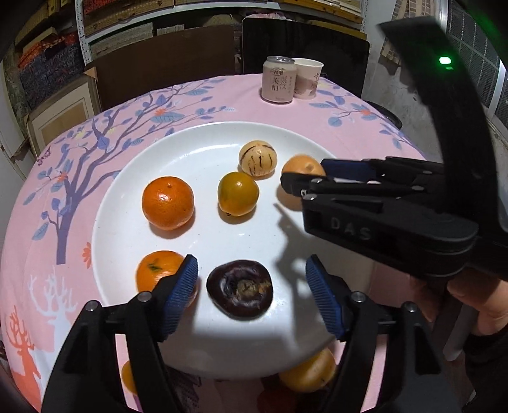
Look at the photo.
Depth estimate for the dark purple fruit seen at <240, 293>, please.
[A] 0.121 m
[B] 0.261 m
A
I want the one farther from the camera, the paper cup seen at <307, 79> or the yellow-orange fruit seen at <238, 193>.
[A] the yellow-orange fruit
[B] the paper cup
B
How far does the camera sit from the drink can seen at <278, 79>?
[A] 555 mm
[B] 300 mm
B
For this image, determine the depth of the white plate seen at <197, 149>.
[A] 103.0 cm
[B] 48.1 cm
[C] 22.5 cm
C
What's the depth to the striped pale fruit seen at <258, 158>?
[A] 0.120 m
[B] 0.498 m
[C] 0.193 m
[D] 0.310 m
C
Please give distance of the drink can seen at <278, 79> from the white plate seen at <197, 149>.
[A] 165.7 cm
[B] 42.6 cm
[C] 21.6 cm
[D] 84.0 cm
C
